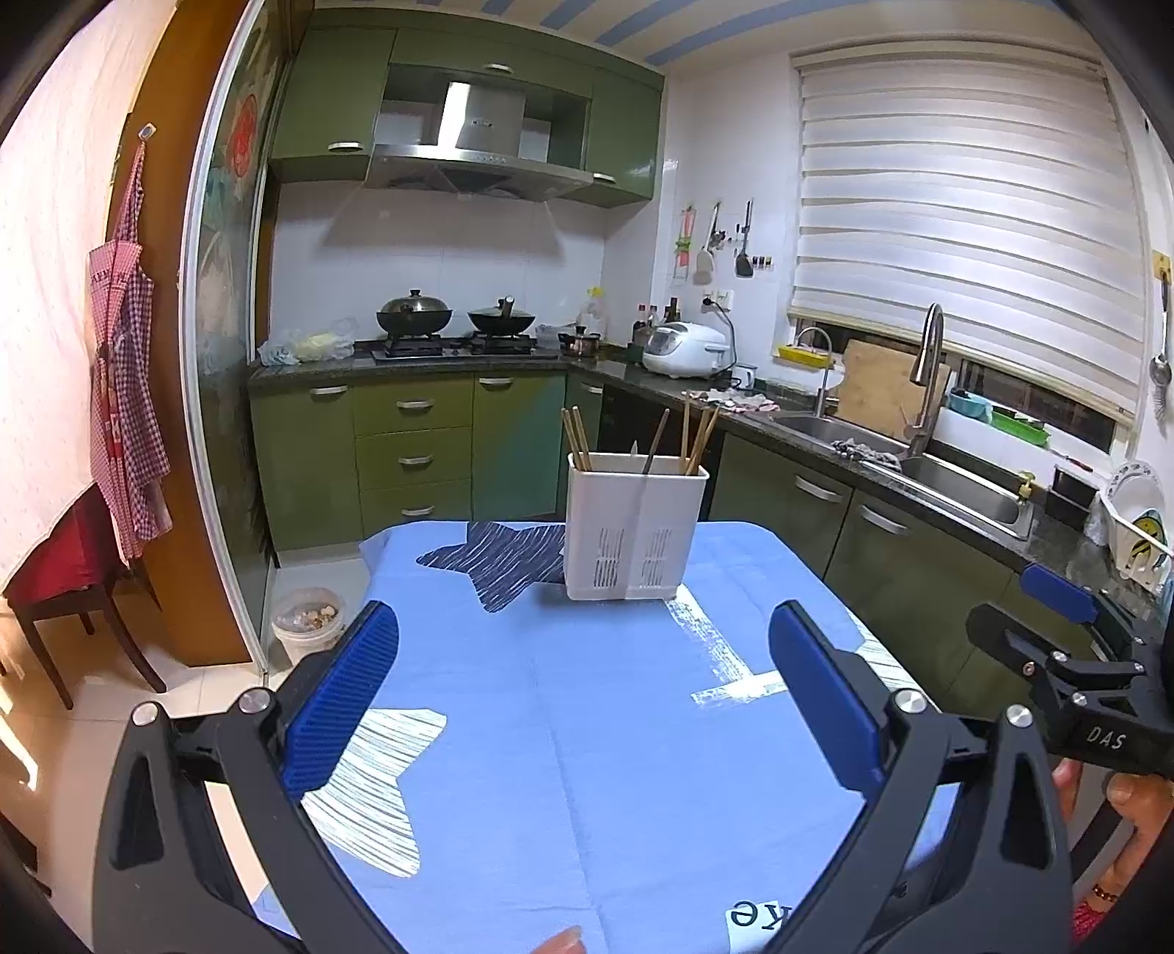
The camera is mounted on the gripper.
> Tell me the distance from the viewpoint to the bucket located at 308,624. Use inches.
It's 44.2 inches away.
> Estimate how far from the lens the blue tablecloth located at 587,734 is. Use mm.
Looks like 331 millimetres.
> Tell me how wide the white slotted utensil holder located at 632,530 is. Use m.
Just about 0.140 metres.
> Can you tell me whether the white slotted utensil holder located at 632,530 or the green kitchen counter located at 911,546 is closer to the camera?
The white slotted utensil holder, by the look of it.
